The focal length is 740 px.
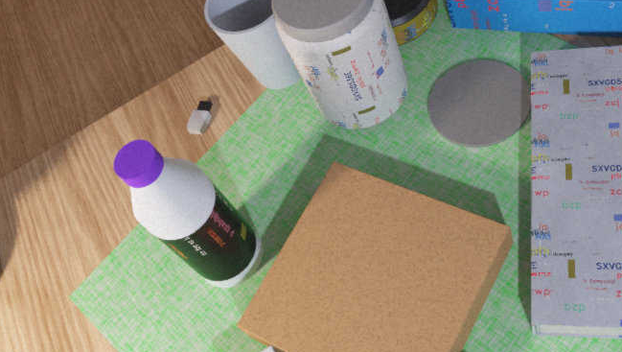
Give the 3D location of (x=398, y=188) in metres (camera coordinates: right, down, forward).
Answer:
(0.068, 0.010, 0.575)

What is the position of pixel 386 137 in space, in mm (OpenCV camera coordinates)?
(66, -33, 639)

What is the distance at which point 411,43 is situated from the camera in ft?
2.23

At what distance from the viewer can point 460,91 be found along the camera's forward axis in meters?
0.63

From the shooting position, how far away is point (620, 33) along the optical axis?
2.002 ft

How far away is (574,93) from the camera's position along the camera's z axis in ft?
1.89

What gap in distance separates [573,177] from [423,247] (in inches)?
4.84

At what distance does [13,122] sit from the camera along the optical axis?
204.7 centimetres

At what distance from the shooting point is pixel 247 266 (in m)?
0.60

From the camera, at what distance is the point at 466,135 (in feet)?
2.00

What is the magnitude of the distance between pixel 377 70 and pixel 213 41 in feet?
4.72

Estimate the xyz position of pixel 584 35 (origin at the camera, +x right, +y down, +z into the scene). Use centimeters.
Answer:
(23.4, -12.1, 62.6)

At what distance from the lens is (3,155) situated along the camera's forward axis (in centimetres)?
199.7

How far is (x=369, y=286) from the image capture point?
0.54 m

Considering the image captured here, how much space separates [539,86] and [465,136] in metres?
0.07
